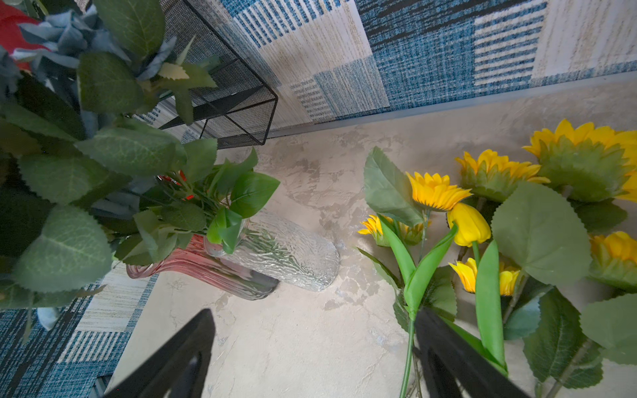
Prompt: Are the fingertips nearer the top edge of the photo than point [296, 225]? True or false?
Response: False.

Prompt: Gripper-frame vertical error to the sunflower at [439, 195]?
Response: Down 2.4 centimeters.

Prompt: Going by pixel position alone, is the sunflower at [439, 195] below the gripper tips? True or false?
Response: False.

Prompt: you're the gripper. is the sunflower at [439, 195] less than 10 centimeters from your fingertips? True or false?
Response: False.

